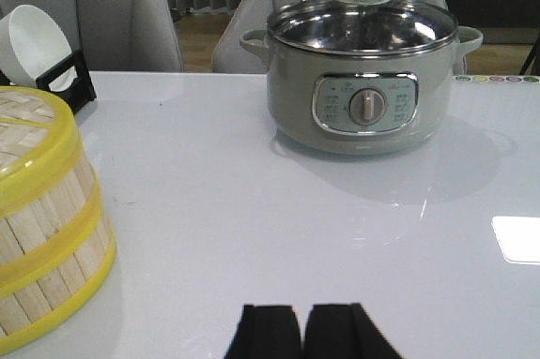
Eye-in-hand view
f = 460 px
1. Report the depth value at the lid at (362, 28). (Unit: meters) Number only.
0.659
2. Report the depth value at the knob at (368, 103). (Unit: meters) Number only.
0.519
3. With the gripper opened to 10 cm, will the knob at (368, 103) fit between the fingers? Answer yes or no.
yes
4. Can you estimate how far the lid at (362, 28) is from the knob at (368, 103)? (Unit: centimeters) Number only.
19.8
